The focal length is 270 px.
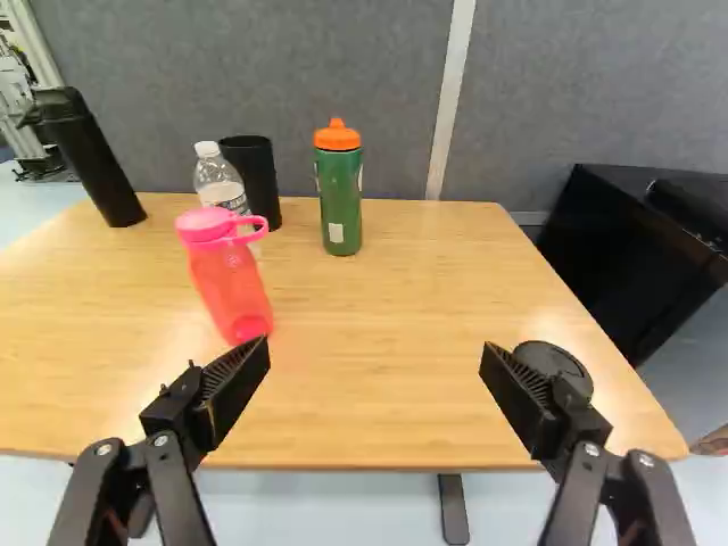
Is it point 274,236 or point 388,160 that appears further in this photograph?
point 388,160

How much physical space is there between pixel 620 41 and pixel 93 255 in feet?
3.635

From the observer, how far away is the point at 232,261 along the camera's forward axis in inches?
10.82

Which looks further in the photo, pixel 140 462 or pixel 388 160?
pixel 388 160

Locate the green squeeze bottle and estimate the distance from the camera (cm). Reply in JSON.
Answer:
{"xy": [339, 204], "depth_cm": 44.1}

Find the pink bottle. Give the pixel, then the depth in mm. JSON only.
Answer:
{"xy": [231, 279], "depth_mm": 283}

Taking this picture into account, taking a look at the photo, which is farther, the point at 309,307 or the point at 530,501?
the point at 530,501

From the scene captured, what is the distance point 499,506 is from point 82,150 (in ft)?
4.150

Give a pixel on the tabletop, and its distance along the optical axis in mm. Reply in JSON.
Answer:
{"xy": [397, 380], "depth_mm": 321}

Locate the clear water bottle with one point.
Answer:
[218, 182]

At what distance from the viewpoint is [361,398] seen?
0.302 metres

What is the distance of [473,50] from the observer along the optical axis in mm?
543

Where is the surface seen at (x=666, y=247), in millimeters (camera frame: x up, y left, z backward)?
(61, -490, -447)

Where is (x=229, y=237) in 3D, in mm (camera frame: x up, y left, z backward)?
(46, 143, -266)

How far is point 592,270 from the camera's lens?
2.017ft

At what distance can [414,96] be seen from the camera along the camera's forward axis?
1.953 ft

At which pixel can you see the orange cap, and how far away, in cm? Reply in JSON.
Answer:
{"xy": [337, 139], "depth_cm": 38.7}

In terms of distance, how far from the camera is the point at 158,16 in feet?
1.627

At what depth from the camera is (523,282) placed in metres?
0.465

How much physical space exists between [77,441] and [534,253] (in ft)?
2.313

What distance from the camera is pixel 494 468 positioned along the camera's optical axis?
258mm

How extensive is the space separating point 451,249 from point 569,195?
0.413m
